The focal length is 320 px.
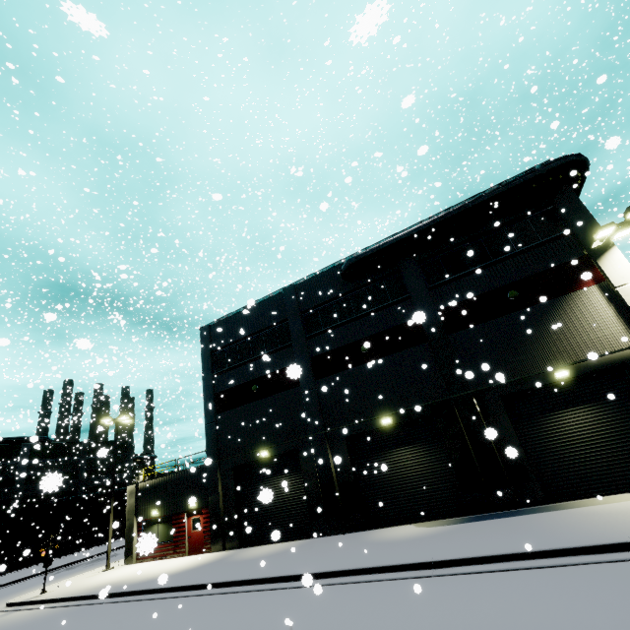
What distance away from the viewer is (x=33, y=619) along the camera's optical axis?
564 inches

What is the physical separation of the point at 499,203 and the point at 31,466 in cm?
6481

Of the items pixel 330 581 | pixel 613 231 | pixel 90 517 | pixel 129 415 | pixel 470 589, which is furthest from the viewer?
pixel 90 517

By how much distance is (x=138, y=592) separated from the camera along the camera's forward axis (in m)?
14.0

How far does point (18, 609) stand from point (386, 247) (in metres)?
28.0

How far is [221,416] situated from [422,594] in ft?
53.8

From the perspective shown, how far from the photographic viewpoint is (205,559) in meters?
17.3

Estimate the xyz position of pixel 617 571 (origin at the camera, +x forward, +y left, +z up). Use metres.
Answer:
(7.12, -6.84, -5.80)

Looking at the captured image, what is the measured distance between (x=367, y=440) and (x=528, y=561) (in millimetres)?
9102

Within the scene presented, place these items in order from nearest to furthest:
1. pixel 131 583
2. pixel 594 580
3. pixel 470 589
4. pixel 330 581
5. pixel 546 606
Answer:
pixel 546 606 < pixel 594 580 < pixel 470 589 < pixel 330 581 < pixel 131 583

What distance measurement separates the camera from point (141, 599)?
1338 cm

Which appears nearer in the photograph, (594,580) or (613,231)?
(594,580)

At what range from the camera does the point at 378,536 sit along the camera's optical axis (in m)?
13.7

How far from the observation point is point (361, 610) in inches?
316

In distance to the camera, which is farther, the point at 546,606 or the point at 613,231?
the point at 613,231

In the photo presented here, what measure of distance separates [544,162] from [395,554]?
19.6 m

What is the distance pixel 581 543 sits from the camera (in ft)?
26.9

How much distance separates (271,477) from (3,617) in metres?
14.6

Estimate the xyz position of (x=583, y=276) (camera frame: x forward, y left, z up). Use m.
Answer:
(5.84, -4.97, 0.72)

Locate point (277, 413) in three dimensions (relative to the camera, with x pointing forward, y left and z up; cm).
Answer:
(1980, 238, -622)

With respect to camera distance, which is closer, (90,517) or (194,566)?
(194,566)

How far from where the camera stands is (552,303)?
580 inches

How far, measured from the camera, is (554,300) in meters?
14.7
